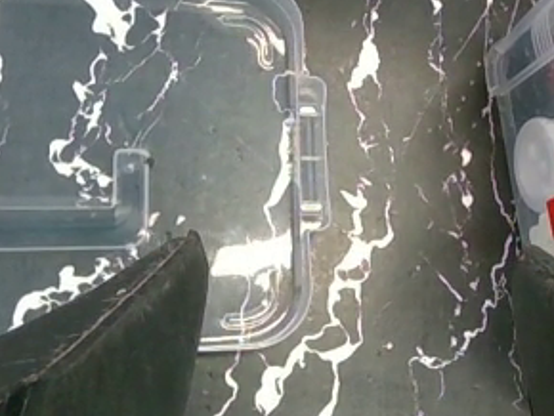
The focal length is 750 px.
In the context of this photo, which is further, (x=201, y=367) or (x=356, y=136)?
(x=356, y=136)

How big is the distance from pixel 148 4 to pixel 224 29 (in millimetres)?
38

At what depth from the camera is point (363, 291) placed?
0.35 m

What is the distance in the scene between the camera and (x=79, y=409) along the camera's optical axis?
0.306 feet

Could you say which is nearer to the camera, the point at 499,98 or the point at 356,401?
the point at 356,401

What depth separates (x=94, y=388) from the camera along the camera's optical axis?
0.318 feet

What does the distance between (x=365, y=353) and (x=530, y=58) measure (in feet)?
0.51

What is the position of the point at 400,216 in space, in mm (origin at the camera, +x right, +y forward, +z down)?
(60, 359, 4)

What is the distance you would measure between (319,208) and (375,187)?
0.03 meters

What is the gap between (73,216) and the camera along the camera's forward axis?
0.34m

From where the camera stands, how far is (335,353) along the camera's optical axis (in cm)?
34.5

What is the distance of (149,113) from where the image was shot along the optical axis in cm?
35.3

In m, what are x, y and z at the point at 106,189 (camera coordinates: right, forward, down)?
(-0.075, 0.344, -0.009)

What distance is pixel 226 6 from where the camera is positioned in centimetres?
36.6

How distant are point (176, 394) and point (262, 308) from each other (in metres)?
0.21

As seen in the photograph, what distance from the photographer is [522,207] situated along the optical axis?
0.36 metres

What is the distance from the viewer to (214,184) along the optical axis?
351 mm

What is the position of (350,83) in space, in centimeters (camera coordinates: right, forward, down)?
(3.7, 36.8, -6.2)

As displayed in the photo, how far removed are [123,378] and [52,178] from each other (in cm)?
25.0

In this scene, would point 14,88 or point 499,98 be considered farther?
point 499,98

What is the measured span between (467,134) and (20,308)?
0.728 ft
